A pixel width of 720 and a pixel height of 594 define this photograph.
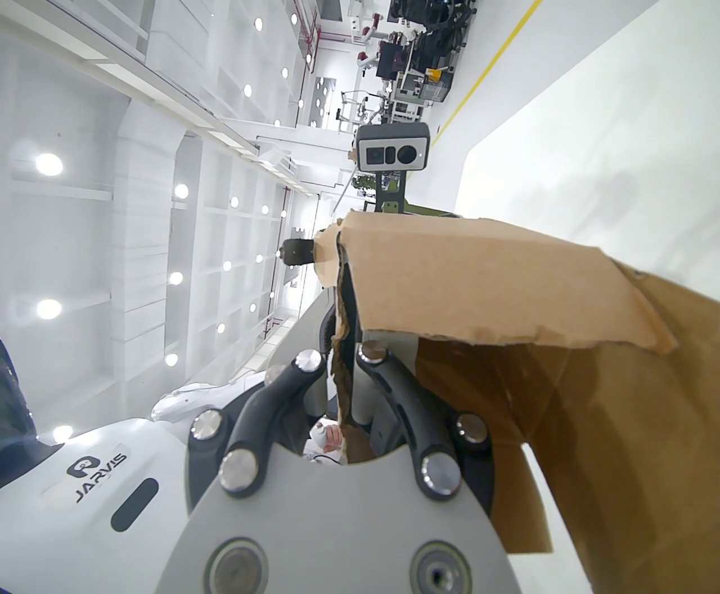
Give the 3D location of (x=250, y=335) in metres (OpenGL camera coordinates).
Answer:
(-2.500, -1.310, -6.235)

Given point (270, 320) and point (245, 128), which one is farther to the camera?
point (270, 320)

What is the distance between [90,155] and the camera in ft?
10.388

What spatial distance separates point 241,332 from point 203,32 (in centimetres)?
539.5

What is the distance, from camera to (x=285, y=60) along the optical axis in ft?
17.307

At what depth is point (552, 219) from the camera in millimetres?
315

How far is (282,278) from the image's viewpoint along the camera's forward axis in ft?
22.391

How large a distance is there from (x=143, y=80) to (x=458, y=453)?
453.1 centimetres

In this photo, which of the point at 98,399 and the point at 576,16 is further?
the point at 98,399

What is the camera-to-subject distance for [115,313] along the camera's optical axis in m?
3.647

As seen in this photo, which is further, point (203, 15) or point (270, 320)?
point (270, 320)

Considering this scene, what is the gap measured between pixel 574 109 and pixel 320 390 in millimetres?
417

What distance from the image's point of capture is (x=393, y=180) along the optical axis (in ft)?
0.888

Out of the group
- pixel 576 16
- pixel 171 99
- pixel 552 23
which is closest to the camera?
pixel 576 16

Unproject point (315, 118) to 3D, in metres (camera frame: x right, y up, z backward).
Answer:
(-0.918, 3.608, -5.913)

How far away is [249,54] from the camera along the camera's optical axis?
448.5 cm

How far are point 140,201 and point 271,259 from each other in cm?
327.0

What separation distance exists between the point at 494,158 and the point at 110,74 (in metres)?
4.523

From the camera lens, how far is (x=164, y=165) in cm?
396.5

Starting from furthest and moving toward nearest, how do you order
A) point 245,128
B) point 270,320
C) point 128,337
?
point 270,320 > point 245,128 > point 128,337

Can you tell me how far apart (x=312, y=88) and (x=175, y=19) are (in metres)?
3.053

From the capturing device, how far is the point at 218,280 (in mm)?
5132

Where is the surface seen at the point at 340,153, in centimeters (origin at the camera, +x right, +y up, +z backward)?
(-26.5, 212.7, -450.4)
